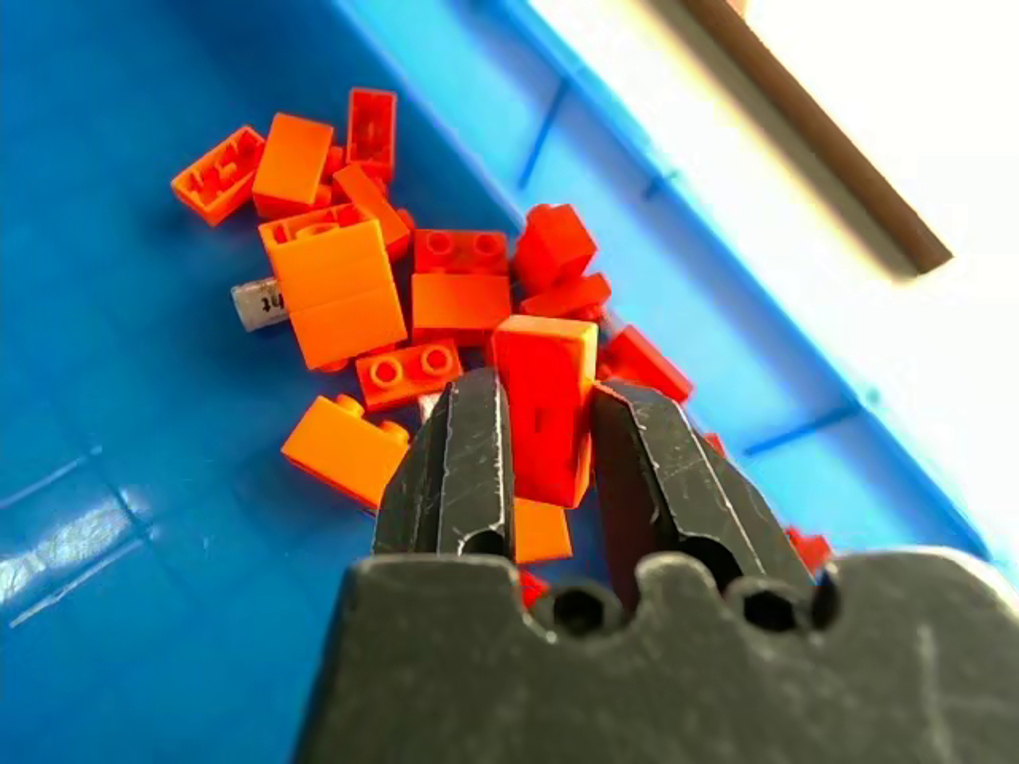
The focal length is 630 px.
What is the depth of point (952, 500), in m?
0.15
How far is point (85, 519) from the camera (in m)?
0.17
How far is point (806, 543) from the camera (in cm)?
19.2
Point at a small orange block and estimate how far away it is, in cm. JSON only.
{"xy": [545, 406], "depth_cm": 11.0}
